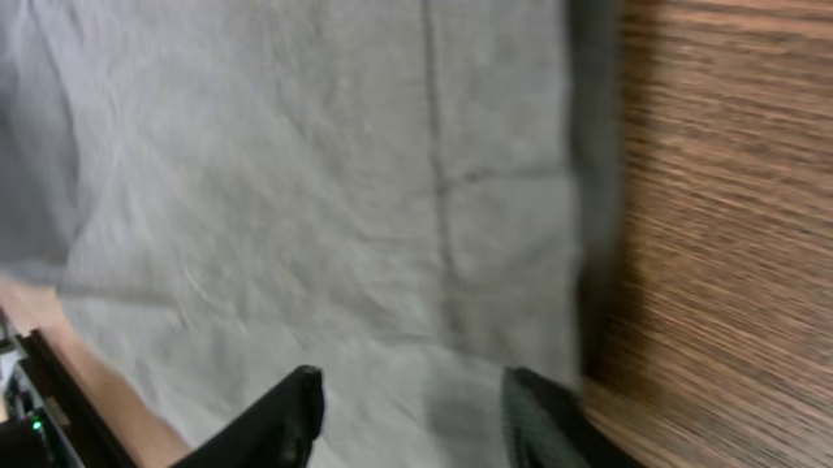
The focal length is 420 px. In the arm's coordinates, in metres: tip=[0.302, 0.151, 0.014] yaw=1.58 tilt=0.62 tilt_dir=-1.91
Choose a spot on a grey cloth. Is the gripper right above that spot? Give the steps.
Grey cloth: pixel (326, 213)
Where the gripper would land: (468, 339)
Error right in the picture ≈ -0.055 m
Error up in the picture ≈ 0.030 m
Picture right, in the arm's axes = (cos(yaw), sin(yaw)) = (cos(1.58), sin(1.58)) = (-0.009, 1.000)
Picture up, in the arm's axes = (-sin(yaw), cos(yaw)) = (-1.000, -0.009)
Move = error right * picture right + error up * picture up = -0.055 * (-0.009, 1.000) + 0.030 * (-1.000, -0.009) = (-0.030, -0.055) m
Target = tip + move = (0.302, 0.151) + (-0.030, -0.055) = (0.272, 0.096) m
Length of the move = sqrt((-0.030)^2 + (-0.055)^2) = 0.063 m
Lined up (within 0.02 m)? 0.063 >= 0.02, so no
